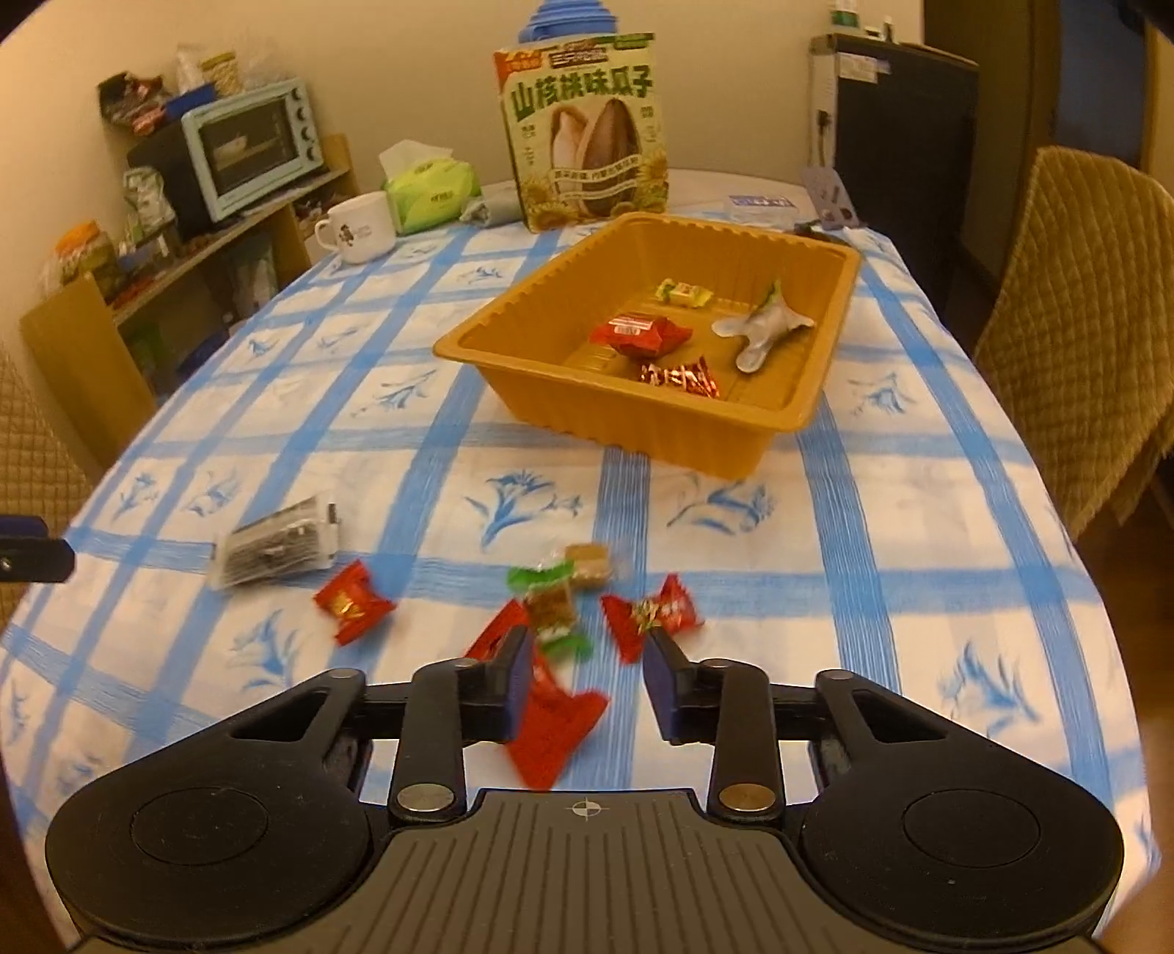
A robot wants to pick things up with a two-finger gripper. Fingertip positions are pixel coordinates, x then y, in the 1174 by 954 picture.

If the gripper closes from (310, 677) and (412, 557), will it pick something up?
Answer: Yes

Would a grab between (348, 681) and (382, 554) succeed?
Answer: No

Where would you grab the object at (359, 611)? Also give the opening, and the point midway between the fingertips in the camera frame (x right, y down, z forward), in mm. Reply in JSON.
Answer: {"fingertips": [[297, 600], [424, 623]], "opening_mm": 80, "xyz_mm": [-116, 52, 256]}

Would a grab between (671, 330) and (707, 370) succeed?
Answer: No

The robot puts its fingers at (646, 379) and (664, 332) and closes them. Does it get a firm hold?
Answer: Yes

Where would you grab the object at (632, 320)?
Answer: [[576, 353], [692, 360]]

